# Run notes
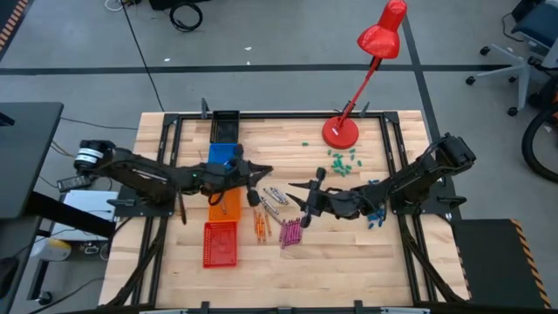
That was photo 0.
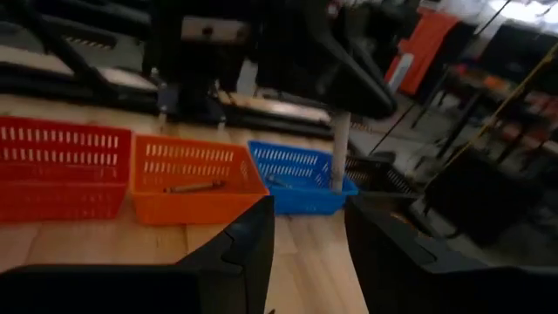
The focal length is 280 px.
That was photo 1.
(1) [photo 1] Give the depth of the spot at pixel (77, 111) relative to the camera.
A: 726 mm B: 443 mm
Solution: B
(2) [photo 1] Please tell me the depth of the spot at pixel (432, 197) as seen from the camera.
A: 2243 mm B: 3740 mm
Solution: A
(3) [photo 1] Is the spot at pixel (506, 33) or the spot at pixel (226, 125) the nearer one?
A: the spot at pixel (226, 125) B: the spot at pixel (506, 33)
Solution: A
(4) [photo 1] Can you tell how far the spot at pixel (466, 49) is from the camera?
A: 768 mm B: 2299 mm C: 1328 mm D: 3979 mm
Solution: D
